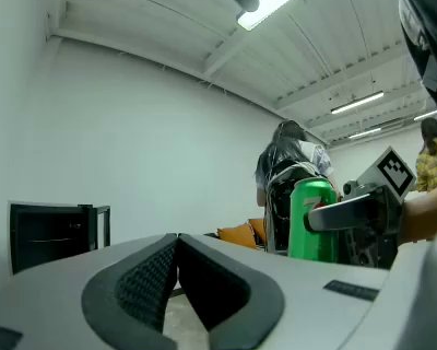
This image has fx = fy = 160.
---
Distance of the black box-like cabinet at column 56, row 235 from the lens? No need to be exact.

0.55 m or so.

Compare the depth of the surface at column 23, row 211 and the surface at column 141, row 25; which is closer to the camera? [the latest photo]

The surface at column 23, row 211, it seems.

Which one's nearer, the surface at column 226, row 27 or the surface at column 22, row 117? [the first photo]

The surface at column 22, row 117, by the look of it.

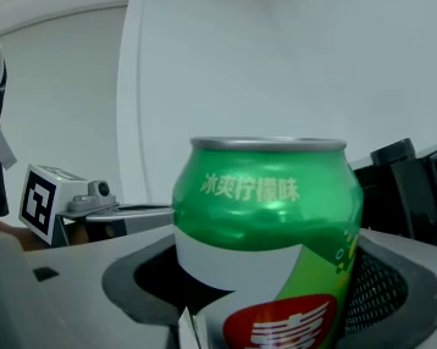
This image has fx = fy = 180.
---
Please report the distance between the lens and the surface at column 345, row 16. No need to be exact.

About 0.56 m.

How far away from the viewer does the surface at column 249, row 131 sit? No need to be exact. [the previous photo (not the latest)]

Estimated at 2.84 m.

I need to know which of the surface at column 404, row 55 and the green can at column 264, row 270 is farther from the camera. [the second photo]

The surface at column 404, row 55 is the farther one.

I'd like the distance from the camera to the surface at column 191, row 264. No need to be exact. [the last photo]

Estimated at 0.08 m.

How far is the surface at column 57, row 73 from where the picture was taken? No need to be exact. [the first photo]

About 0.93 m from the camera.

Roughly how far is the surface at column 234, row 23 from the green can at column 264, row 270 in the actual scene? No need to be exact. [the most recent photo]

Estimated: 1.38 m.

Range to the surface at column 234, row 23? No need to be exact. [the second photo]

I'd estimate 0.98 m.

